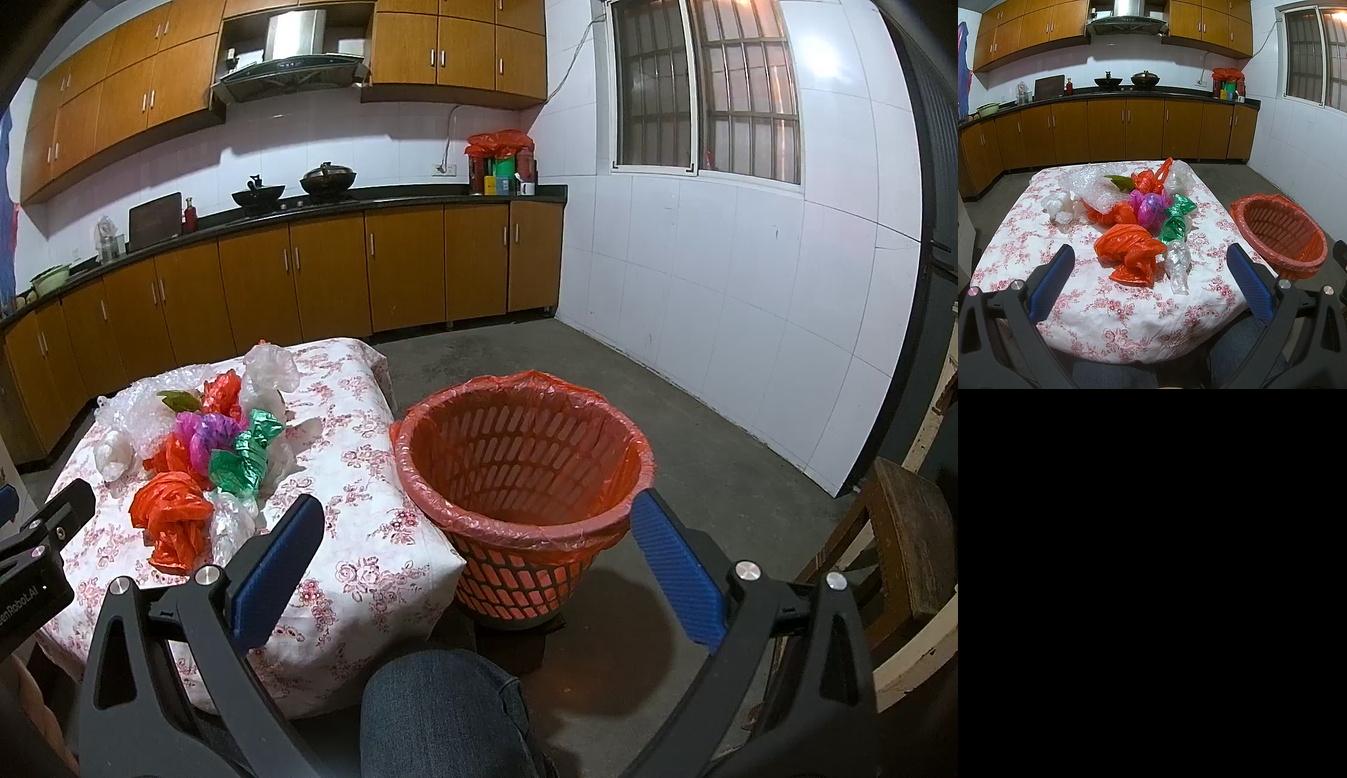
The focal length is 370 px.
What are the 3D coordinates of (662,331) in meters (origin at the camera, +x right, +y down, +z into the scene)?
(0.874, -0.269, 1.581)

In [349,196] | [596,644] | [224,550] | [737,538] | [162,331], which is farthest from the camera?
[349,196]

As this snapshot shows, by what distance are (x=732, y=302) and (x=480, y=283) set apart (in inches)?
52.80

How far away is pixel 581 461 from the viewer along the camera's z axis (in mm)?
500

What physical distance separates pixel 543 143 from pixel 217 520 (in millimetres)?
2554

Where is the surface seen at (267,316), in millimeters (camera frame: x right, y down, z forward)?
(-1066, -366, 1622)

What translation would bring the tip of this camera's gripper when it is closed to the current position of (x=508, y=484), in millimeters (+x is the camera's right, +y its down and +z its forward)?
(46, 111, 437)

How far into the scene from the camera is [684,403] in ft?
4.721

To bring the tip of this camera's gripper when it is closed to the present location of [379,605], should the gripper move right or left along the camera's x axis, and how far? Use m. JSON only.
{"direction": "left", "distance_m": 0.075}

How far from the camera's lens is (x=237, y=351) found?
1619 mm

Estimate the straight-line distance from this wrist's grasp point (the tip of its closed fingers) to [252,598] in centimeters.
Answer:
8.6

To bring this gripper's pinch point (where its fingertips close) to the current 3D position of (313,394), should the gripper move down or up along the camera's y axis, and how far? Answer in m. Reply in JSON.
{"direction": "up", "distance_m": 0.029}

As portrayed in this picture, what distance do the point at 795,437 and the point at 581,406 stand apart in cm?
118.8

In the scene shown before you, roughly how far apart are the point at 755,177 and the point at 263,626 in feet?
5.444

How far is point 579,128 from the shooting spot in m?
1.672

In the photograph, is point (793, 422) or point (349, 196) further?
point (349, 196)

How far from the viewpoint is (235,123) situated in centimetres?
143.8

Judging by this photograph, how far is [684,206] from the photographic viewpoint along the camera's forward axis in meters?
1.280

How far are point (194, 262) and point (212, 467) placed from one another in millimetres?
1701

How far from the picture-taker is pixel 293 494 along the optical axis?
1.042 ft

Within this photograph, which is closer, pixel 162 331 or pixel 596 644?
pixel 596 644

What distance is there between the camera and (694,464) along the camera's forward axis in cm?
108.5

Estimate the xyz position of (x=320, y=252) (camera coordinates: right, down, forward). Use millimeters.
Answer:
(-778, -672, 1605)

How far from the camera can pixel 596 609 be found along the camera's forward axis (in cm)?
66.9

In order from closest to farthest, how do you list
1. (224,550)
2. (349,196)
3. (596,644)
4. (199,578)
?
(199,578) → (224,550) → (596,644) → (349,196)

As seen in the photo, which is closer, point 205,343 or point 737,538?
point 737,538

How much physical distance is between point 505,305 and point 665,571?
216.1 centimetres
